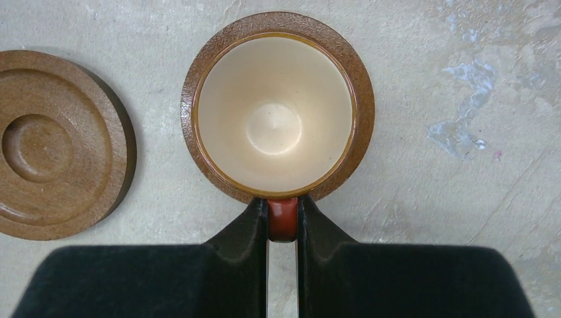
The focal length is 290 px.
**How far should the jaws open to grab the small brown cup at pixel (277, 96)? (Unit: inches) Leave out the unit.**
4.4

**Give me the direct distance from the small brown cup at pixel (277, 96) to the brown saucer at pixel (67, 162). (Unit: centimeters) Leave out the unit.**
14.1

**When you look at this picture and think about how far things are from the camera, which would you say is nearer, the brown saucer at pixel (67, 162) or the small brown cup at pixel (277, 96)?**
small brown cup

